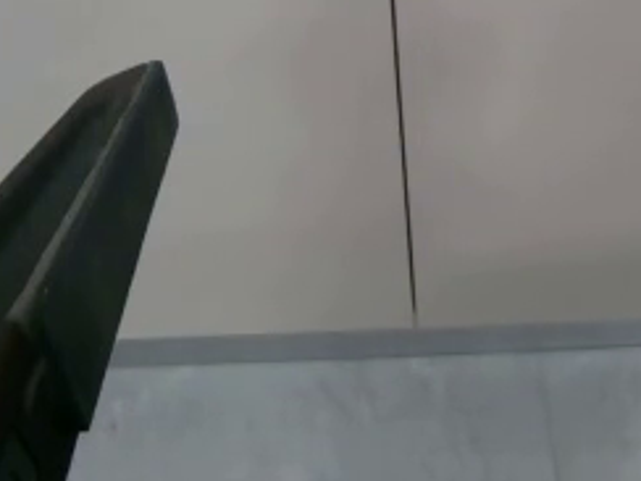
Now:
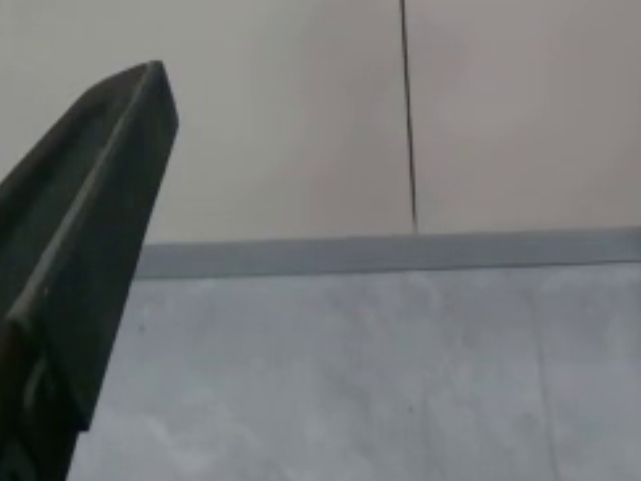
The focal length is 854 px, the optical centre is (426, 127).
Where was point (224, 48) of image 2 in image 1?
[194, 136]
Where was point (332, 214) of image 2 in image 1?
[321, 307]
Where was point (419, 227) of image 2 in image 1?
[418, 320]
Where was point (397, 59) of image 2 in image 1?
[394, 146]
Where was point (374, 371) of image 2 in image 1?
out of view
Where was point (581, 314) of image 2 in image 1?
[601, 410]
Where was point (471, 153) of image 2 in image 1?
[478, 244]
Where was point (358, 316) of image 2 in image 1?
[352, 413]
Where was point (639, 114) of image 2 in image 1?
out of view
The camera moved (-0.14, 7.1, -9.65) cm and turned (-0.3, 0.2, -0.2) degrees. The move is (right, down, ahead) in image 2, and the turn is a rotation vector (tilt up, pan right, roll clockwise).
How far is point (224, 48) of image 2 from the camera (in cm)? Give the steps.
Same point in image 1: (194, 136)
Lens distortion: small
Corrected for the turn = (194, 136) rotated by (0.3, -0.2, 0.2) degrees = (191, 131)
Shift in y = 131 − 48 = 83 px
Pixels from centre = 131 − 127 = 4 px
Depth = (focal length × move down − pixels from centre × move ahead) ÷ shift = (854 × 7.1 − 4 × (-9.65)) ÷ 83 = (6063.4 − (-38.6)) ÷ 83 = 6102 ÷ 83 = 73.5 cm
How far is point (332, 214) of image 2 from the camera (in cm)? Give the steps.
Same point in image 1: (321, 307)
Lens distortion: small
Corrected for the turn = (321, 307) rotated by (0.3, -0.2, 0.2) degrees = (317, 302)
Shift in y = 302 − 214 = 88 px
Pixels from centre = 302 − 127 = 175 px
Depth = (focal length × move down − pixels from centre × move ahead) ÷ shift = (854 × 7.1 − 175 × (-9.65)) ÷ 88 = (6063.4 − (-1688.75)) ÷ 88 = 7752.15 ÷ 88 = 88.1 cm
